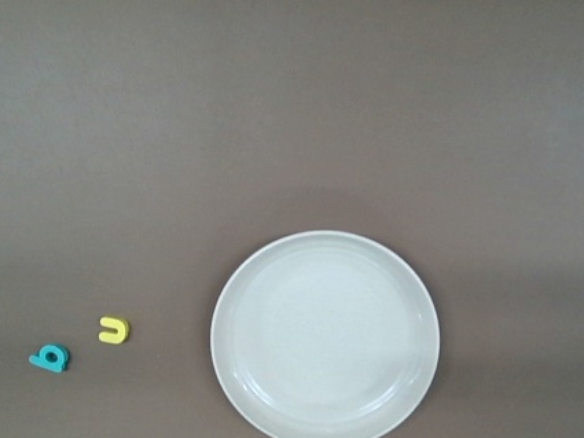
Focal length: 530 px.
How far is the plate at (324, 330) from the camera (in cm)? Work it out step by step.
Real span ≈ 19.8 cm
Edge pixels: (210, 340), (439, 340)
Span in pixels = 439 - 210 = 229 px
Depth = focal length · real span / span in pixels = 530 · 19.8 / 229 = 45.8 cm
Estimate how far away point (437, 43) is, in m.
0.427
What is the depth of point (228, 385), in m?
0.476
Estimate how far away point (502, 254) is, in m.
0.462
